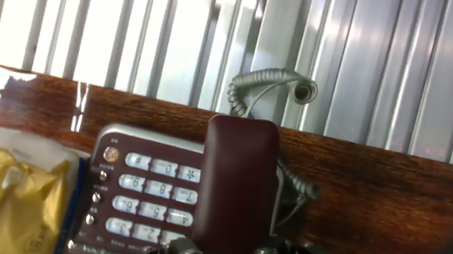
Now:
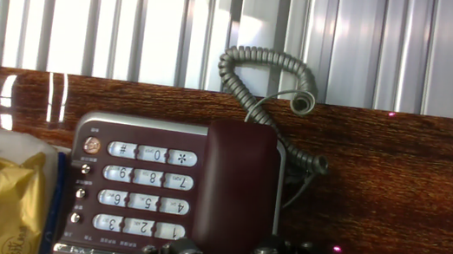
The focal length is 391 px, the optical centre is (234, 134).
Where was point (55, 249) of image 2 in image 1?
[70, 246]
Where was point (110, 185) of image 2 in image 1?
[124, 192]
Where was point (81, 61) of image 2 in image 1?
[106, 71]
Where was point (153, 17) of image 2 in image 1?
[174, 40]
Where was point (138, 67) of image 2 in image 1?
[157, 84]
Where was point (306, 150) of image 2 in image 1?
[302, 176]
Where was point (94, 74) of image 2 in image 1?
[116, 85]
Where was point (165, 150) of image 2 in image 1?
[176, 165]
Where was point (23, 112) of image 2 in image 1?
[47, 115]
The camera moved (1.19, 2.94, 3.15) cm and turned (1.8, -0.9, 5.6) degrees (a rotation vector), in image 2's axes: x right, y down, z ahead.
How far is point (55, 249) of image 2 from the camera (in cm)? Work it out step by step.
In image 1: (70, 246)
Lens distortion: small
With the camera's turn undone = (70, 246) rotated by (-1.8, 0.9, -5.6) degrees = (88, 274)
Disparity in x = 88 - 55 = 33 px
Pixels from centre = 88 - 234 = -146 px
Depth = (focal length · move right - pixels from centre · move ahead) / disparity = (391 · 1.19 - (-146) · 3.15) / 33 = (465.29 - (-459.9)) / 33 = 925.19 / 33 = 28.0 cm
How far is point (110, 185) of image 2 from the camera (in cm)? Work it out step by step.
In image 1: (124, 192)
Lens distortion: small
With the camera's turn undone = (124, 192) rotated by (-1.8, 0.9, -5.6) degrees = (137, 215)
Disparity in y = 215 - 185 = 30 px
Pixels from centre = 215 - 134 = 81 px
Depth = (focal length · move down - pixels from centre · move ahead) / disparity = (391 · 2.94 - 81 · 3.15) / 30 = (1149.54 - 255.15) / 30 = 894.39 / 30 = 29.8 cm
